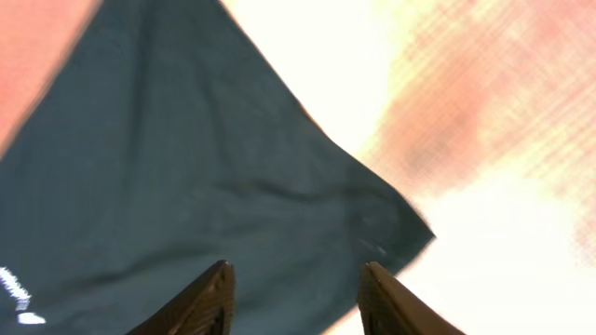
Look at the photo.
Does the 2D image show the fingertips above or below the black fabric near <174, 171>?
below

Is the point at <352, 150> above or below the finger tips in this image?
above

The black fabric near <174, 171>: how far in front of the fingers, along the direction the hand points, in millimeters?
219 mm

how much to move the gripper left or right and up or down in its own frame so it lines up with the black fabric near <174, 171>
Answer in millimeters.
131 mm to the left / 68 mm down

